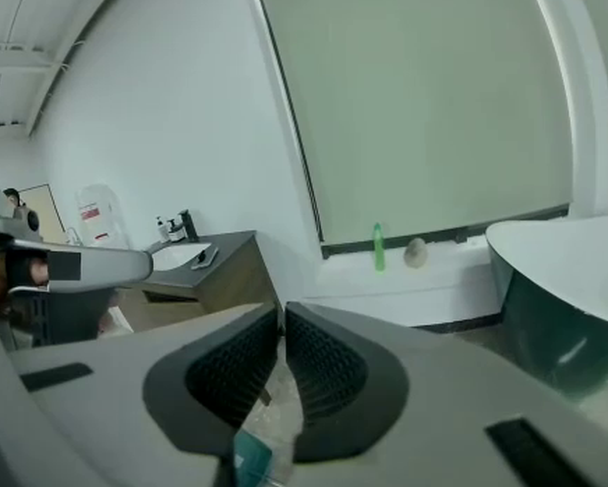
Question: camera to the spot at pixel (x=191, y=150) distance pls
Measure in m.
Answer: 0.962

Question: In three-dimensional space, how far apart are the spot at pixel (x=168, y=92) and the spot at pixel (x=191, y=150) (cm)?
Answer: 38.2

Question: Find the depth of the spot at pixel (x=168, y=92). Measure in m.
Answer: 0.840

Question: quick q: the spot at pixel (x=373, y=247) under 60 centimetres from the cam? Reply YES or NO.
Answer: NO

